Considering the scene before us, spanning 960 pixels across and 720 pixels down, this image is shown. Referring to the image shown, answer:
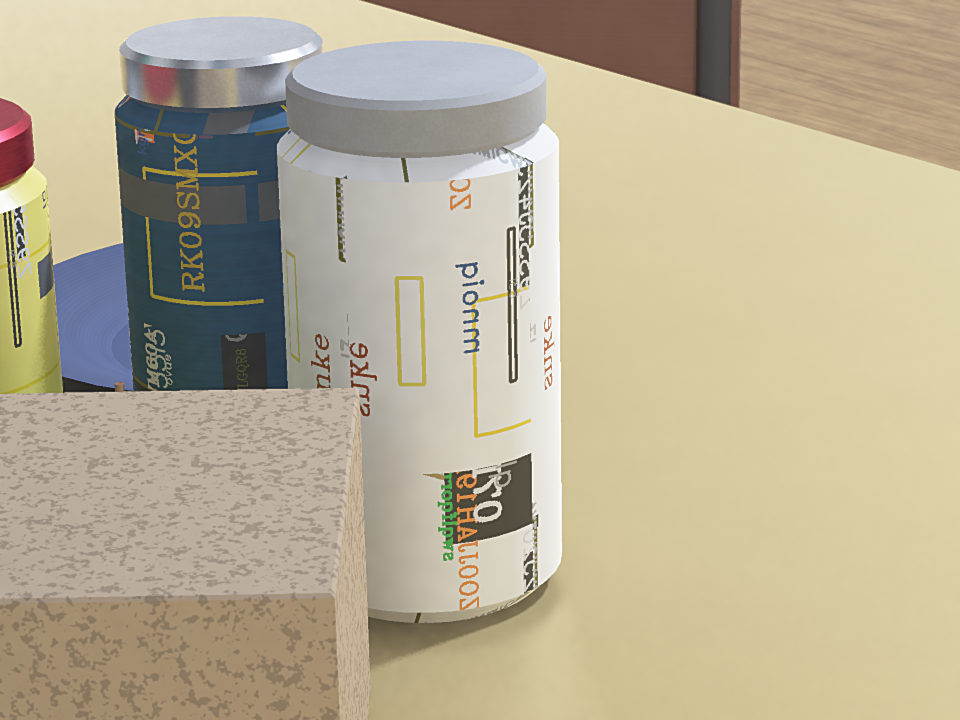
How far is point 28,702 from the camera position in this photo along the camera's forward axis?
0.548m

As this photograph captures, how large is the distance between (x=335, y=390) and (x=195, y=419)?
37 mm

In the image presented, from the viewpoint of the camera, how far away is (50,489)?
59.4cm

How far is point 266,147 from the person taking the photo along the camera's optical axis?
736mm

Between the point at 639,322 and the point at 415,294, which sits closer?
the point at 415,294

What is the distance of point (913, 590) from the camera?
731 millimetres

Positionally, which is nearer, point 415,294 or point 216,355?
point 415,294

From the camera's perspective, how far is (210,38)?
2.471 feet

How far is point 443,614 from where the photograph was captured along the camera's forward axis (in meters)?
0.712

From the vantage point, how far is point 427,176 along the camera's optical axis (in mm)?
669

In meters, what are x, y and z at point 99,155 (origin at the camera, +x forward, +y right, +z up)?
(1.163, -0.168, 0.090)

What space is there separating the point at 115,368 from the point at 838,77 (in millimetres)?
4295

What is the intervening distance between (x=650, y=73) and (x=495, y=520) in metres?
1.434

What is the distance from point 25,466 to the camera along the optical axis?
607mm

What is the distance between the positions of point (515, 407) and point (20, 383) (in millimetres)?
136

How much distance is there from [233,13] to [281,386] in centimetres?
69.3

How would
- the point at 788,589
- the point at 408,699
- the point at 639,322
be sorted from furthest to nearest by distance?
the point at 639,322 > the point at 788,589 > the point at 408,699

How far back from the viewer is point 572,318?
37.35 inches

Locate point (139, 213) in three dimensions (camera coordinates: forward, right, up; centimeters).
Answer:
(75.0, -9.7, 4.2)

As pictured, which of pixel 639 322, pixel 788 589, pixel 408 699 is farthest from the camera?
pixel 639 322

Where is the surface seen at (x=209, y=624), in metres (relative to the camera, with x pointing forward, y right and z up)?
(0.542, -0.056, -0.054)

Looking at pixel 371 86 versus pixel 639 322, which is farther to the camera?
pixel 639 322

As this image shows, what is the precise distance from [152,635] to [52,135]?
26.92 inches
